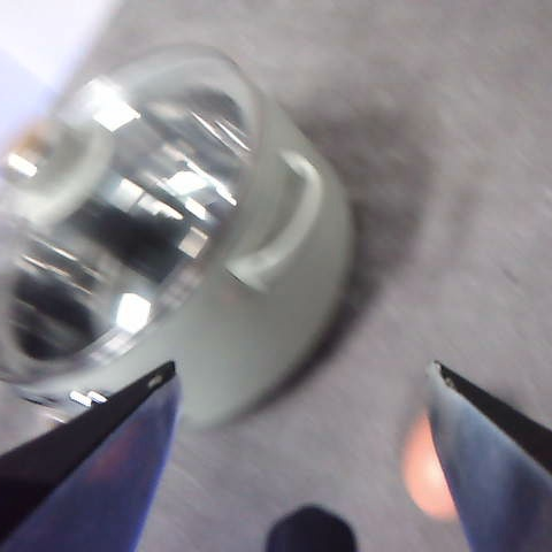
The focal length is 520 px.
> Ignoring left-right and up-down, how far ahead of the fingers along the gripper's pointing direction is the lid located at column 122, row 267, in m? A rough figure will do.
about 0.29 m
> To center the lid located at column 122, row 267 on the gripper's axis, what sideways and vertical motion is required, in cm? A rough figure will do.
left by 15 cm, down by 8 cm
